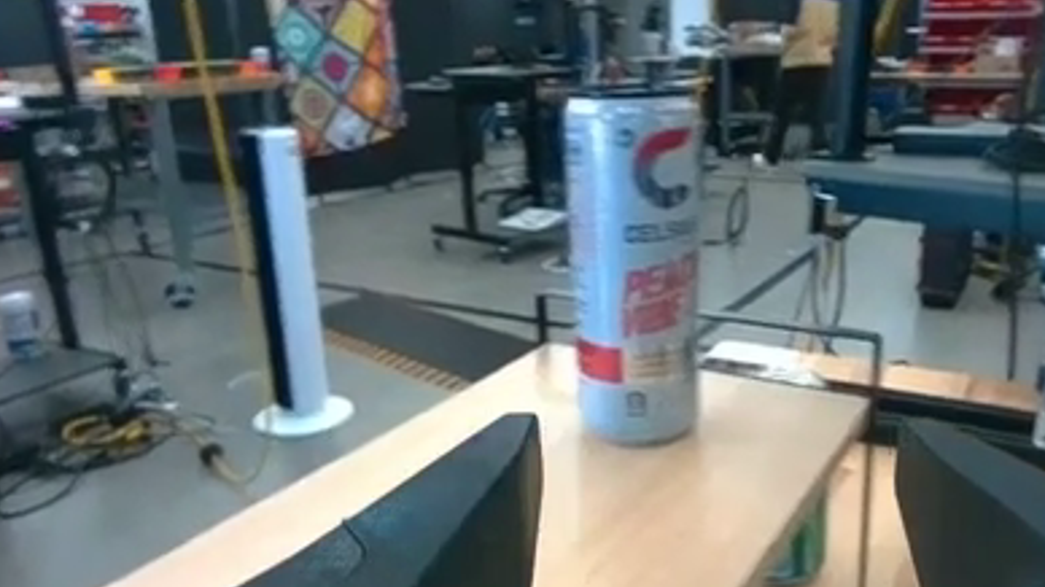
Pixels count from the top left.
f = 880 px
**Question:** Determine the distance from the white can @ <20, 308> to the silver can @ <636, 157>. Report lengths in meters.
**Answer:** 3.375 meters.

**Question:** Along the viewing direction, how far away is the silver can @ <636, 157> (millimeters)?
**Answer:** 356 millimeters.

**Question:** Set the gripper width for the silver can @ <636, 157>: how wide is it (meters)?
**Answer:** 0.054 meters.

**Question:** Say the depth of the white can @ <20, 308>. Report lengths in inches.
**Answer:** 116.9 inches.

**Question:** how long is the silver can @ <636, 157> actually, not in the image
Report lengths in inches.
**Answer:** 6.0 inches.

